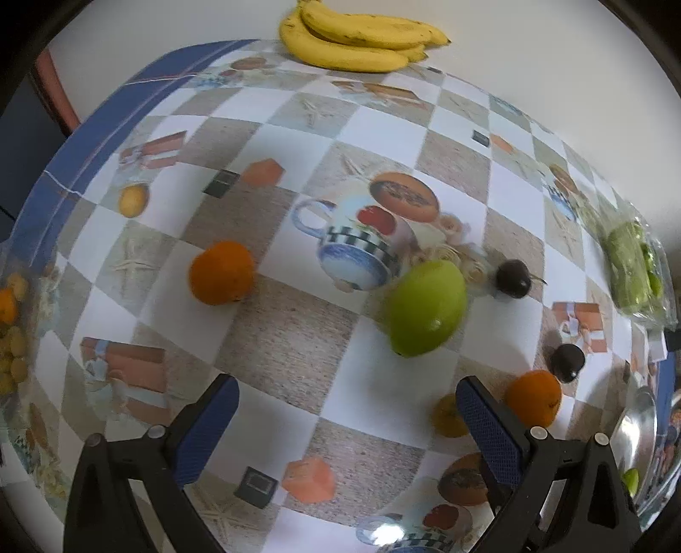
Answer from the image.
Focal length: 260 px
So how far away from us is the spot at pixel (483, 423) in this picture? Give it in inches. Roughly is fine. approximately 3 inches
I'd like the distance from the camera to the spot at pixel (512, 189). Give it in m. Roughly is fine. approximately 0.19 meters
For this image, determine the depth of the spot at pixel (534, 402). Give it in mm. approximately 113 millimeters
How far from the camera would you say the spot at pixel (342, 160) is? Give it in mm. approximately 176 millimeters
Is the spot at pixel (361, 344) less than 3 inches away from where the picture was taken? no
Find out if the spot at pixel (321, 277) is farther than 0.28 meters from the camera no
